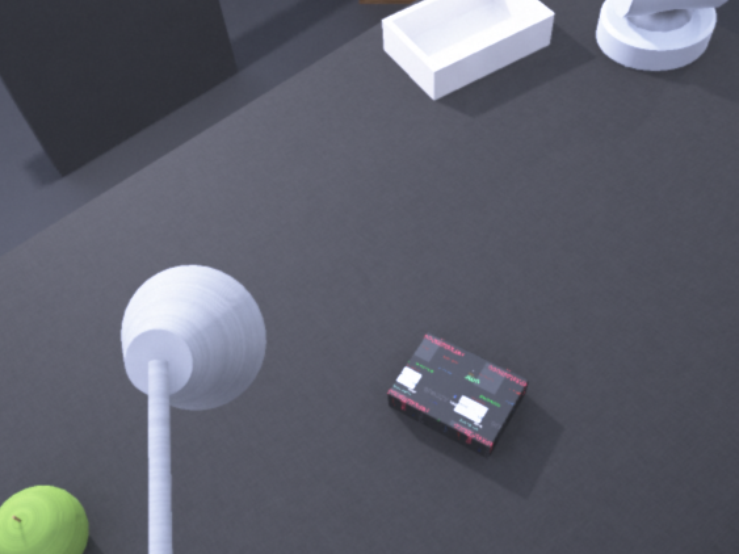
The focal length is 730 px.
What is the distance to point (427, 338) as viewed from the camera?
65.1 cm

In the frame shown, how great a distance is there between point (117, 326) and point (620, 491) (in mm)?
481

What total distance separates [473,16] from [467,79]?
118mm

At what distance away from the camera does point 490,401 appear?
612 mm

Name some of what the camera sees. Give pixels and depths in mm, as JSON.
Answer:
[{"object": "box", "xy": [457, 394], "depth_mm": 617}, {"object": "tray", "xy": [465, 29], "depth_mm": 923}]

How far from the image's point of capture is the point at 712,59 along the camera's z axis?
863mm

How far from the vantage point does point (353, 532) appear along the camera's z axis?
582 mm

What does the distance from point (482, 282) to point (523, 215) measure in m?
0.092

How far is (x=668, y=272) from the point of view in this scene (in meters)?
0.705

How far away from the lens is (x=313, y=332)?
0.693m

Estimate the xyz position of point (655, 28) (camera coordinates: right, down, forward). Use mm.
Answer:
(308, -268, 841)

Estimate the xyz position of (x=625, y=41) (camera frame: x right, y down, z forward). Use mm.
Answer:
(278, -256, 843)

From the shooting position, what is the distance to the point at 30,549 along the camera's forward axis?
525 mm

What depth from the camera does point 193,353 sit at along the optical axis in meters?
0.417
